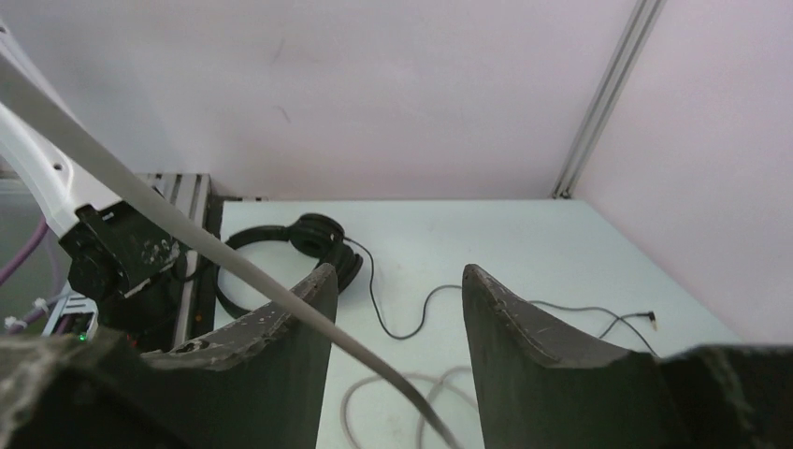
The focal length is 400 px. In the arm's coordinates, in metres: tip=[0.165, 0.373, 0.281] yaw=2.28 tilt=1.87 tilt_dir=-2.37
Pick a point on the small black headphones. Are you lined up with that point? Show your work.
Small black headphones: at (315, 234)
Spot straight below the gripper: below the image
Gap right in the image ~ -0.073 m
Gap up in the image ~ 0.304 m
Image right, in the arm's axes = (cos(yaw), sin(yaw)) = (cos(2.28), sin(2.28)) = (-0.651, 0.759)
Image up, in the arm's axes = (-sin(yaw), cos(yaw)) = (-0.759, -0.651)
Move = gap right * image right + gap up * image up = -0.073 * (-0.651, 0.759) + 0.304 * (-0.759, -0.651) = (-0.183, -0.253) m
Target = tip + move = (0.165, 0.373) + (-0.183, -0.253) = (-0.018, 0.120) m
Length of the move = sqrt((-0.183)**2 + (-0.253)**2) = 0.312 m
Lined up (within 0.02 m)? 0.312 >= 0.02, so no
